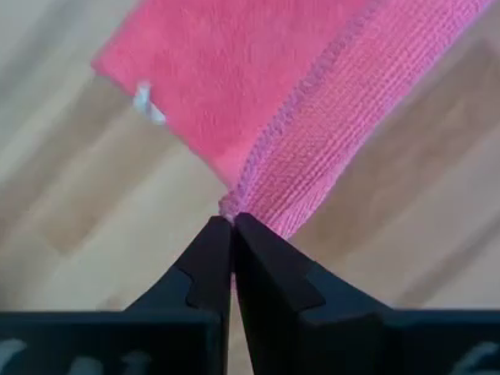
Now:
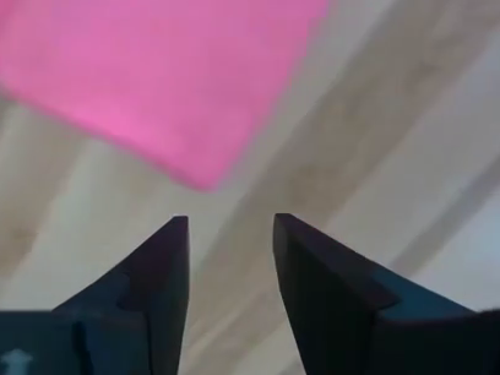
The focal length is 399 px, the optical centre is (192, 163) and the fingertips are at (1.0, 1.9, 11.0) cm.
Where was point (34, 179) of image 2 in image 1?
[117, 176]
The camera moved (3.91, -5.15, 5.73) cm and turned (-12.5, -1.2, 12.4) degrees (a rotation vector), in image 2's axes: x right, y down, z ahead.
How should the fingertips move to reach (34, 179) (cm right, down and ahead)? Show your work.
Same point in image 1: (117, 176)
Lens distortion: small
With the camera's turn undone = (117, 176) rotated by (12.5, 1.2, -12.4) degrees = (120, 104)
Shift in x = 120 - 34 = 86 px
Pixels from centre = 120 - 192 = -72 px
Depth = (focal length * move right - pixels from centre * move ahead) / shift = (399 * 3.91 - (-72) * 5.73) / 86 = (1560.09 - (-412.56)) / 86 = 1972.65 / 86 = 22.9 cm
Right of the camera = (x - centre x) * depth / focal length = (34 - 192) * 22.9 / 399 = -9.1 cm
Down from the camera = (y - centre y) * depth / focal length = (179 - 163) * 22.9 / 399 = 0.9 cm
Offset = (right, down, depth) - fingertips = (-9.1, 0.9, 22.9) - (1.0, 1.9, 11.0) = (-10.1, -1.0, 11.9) cm
If I closed now, would that point be between the fingertips? no
